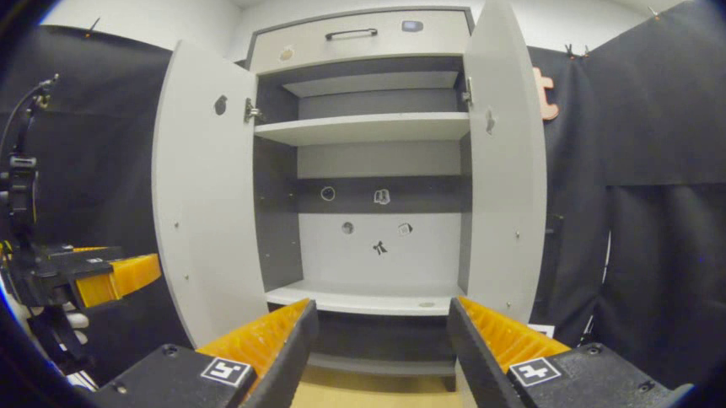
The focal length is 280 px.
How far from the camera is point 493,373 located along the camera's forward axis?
69mm

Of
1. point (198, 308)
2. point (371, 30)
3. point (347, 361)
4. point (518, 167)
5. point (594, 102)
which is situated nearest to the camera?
point (518, 167)

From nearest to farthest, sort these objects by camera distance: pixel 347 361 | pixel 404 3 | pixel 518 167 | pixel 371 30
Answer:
pixel 518 167 < pixel 371 30 < pixel 347 361 < pixel 404 3

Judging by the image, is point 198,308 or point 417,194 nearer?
point 198,308

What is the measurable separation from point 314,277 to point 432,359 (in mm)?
495

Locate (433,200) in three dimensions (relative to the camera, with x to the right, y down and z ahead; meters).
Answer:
(0.218, -0.013, 0.816)

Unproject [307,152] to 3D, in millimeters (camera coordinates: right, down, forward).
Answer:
(-186, -194, 874)

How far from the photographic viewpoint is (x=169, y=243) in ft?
1.09

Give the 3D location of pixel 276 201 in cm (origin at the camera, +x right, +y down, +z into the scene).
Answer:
(-24.3, -0.6, 73.1)

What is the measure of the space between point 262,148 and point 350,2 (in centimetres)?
130.7

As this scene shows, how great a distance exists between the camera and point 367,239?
86.9cm

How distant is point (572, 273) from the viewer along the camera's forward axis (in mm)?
916

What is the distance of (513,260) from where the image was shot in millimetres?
265

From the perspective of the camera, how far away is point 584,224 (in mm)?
894

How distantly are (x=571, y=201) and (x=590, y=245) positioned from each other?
266 millimetres

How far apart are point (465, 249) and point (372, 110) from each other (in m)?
0.54

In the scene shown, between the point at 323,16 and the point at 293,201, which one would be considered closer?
the point at 323,16

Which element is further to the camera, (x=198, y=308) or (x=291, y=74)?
(x=291, y=74)

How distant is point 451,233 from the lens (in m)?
0.81

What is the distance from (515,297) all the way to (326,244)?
0.71 meters

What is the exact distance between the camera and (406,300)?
64.7cm

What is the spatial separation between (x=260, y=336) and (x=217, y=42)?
1.93 m

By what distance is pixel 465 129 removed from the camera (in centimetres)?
57.9
